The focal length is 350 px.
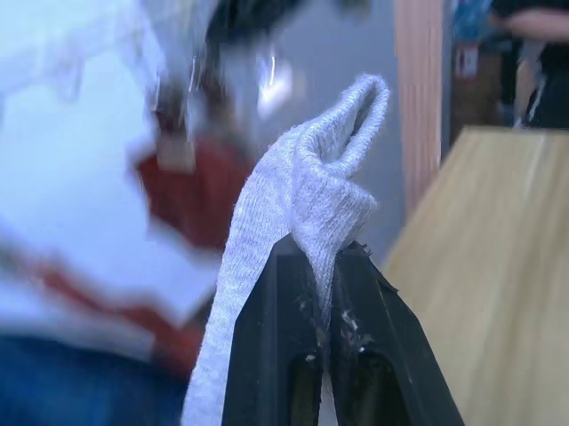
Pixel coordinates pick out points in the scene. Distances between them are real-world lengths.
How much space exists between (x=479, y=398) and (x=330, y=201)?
24.5 cm

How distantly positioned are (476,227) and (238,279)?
33.5 cm

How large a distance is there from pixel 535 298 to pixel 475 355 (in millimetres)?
75

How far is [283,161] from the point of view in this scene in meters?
0.101

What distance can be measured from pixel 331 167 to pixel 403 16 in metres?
0.385

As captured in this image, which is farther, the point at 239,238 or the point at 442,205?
the point at 442,205

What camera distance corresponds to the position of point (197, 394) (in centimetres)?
9.5

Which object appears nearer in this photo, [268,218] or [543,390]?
[268,218]

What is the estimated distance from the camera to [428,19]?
0.378 metres

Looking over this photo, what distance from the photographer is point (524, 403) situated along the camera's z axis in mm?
233

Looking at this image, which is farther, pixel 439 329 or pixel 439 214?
pixel 439 214

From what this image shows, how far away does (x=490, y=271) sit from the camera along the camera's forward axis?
31.7 centimetres

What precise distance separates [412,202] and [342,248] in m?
0.437

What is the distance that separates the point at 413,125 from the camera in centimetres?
43.9

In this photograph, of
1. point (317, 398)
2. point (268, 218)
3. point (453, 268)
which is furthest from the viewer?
point (453, 268)

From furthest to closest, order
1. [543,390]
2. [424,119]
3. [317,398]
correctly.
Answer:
[424,119] > [543,390] > [317,398]

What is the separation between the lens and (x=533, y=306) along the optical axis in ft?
0.922

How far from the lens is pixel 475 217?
0.370m

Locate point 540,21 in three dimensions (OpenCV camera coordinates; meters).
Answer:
(0.631, -0.483, 0.849)

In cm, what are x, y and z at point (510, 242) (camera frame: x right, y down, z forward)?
(21.9, 2.3, 33.5)

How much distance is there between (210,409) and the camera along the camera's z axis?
91 mm

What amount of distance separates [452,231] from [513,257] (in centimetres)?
6.0

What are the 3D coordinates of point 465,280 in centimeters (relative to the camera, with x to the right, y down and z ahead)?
(16.5, 5.5, 31.6)
